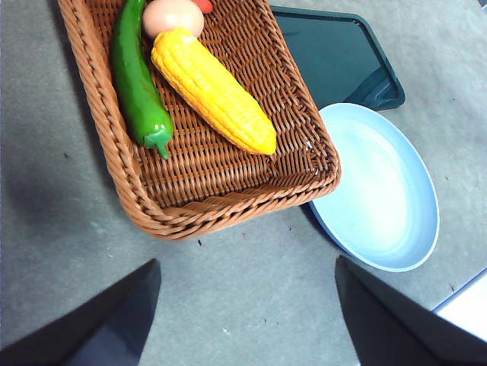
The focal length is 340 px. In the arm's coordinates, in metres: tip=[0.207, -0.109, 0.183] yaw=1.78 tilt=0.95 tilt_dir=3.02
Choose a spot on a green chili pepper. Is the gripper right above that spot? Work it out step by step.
Green chili pepper: at (151, 127)
Spot straight below the gripper: (155, 328)
Gap right in the picture ≈ -0.034 m
Gap up in the picture ≈ 0.135 m
Picture right, in the arm's axes = (cos(yaw), sin(yaw)) = (cos(1.78), sin(1.78)) = (-0.208, 0.978)
Picture up, in the arm's axes = (-sin(yaw), cos(yaw)) = (-0.978, -0.208)
Move = gap right * picture right + gap up * picture up = -0.034 * (-0.208, 0.978) + 0.135 * (-0.978, -0.208) = (-0.125, -0.061) m
Target = tip + move = (0.207, -0.109) + (-0.125, -0.061) = (0.082, -0.170) m
Length of the move = sqrt((-0.125)^2 + (-0.061)^2) = 0.139 m
Lined up (within 0.02 m)? 0.139 >= 0.02, so no
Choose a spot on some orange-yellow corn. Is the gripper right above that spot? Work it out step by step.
Orange-yellow corn: at (195, 72)
Spot straight below the gripper: (155, 328)
Gap right in the picture ≈ -0.007 m, after correcting for the viewing angle (in raw pixels, the point is right of the landing spot)
Gap up in the picture ≈ 0.195 m
Picture right, in the arm's axes = (cos(yaw), sin(yaw)) = (cos(1.78), sin(1.78)) = (-0.208, 0.978)
Picture up, in the arm's axes = (-sin(yaw), cos(yaw)) = (-0.978, -0.208)
Move = gap right * picture right + gap up * picture up = -0.007 * (-0.208, 0.978) + 0.195 * (-0.978, -0.208) = (-0.189, -0.047) m
Target = tip + move = (0.207, -0.109) + (-0.189, -0.047) = (0.018, -0.156) m
Length of the move = sqrt((-0.189)^2 + (-0.047)^2) = 0.195 m
Lined up (within 0.02 m)? 0.195 >= 0.02, so no
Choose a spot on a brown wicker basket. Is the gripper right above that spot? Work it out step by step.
Brown wicker basket: at (211, 186)
Spot straight below the gripper: (155, 328)
Gap right in the picture ≈ 0.031 m
Gap up in the picture ≈ 0.120 m
Picture right, in the arm's axes = (cos(yaw), sin(yaw)) = (cos(1.78), sin(1.78)) = (-0.208, 0.978)
Picture up, in the arm's axes = (-sin(yaw), cos(yaw)) = (-0.978, -0.208)
Move = gap right * picture right + gap up * picture up = 0.031 * (-0.208, 0.978) + 0.120 * (-0.978, -0.208) = (-0.124, 0.005) m
Target = tip + move = (0.207, -0.109) + (-0.124, 0.005) = (0.083, -0.104) m
Length of the move = sqrt((-0.124)^2 + 0.005^2) = 0.124 m
Lined up (within 0.02 m)? 0.124 >= 0.02, so no
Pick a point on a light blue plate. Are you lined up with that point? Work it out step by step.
Light blue plate: at (381, 215)
Spot straight below the gripper: (155, 328)
Gap right in the picture ≈ 0.247 m
Gap up in the picture ≈ 0.137 m
Picture right, in the arm's axes = (cos(yaw), sin(yaw)) = (cos(1.78), sin(1.78)) = (-0.208, 0.978)
Picture up, in the arm's axes = (-sin(yaw), cos(yaw)) = (-0.978, -0.208)
Move = gap right * picture right + gap up * picture up = 0.247 * (-0.208, 0.978) + 0.137 * (-0.978, -0.208) = (-0.185, 0.213) m
Target = tip + move = (0.207, -0.109) + (-0.185, 0.213) = (0.022, 0.104) m
Length of the move = sqrt((-0.185)^2 + 0.213^2) = 0.282 m
Lined up (within 0.02 m)? 0.282 >= 0.02, so no
